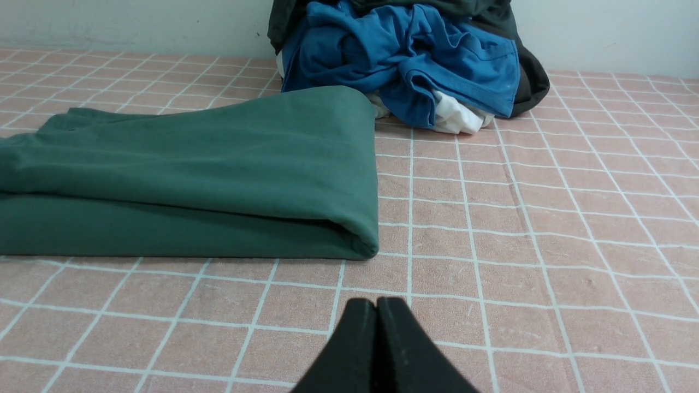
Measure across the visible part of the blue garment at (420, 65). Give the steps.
Real span ≈ 25.4 cm
Opposite edges: (294, 31), (516, 91)
Span in the image = √((516 - 294)² + (91 - 31)²) = 230 px
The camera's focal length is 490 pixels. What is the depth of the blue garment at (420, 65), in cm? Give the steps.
Depth = focal length × real span / span in the image = 490 × 25.4 / 230 = 54.1 cm
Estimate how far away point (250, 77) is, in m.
0.668
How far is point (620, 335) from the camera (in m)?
0.309
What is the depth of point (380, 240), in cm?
38.2
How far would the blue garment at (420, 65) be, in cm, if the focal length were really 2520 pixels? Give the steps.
Depth = focal length × real span / span in the image = 2520 × 25.4 / 230 = 278.3 cm
